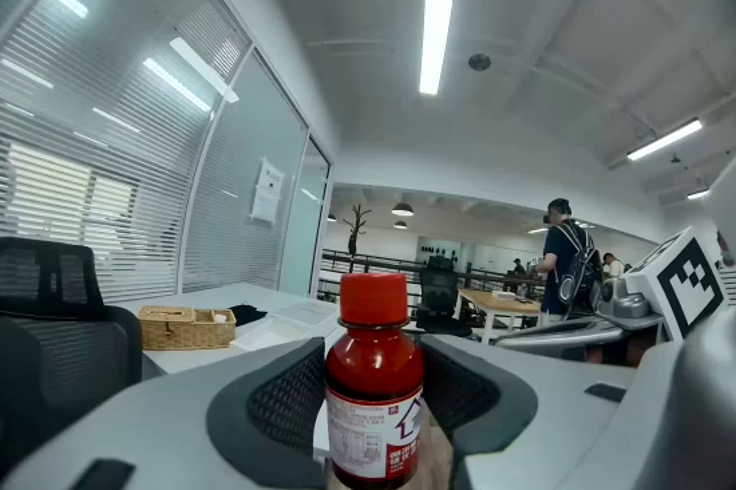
Question: Give me the range from the camera to the bottle located at <375, 388>. Reply in plain English.
Answer: It's roughly 70 millimetres from the lens.

Question: need width of the smooth plastic cap located at <375, 297>
Reply in plain English.
Answer: I'd say 28 millimetres.

Question: i need the depth for the smooth plastic cap located at <375, 297>
Reply in plain English.
Answer: Depth: 77 millimetres.

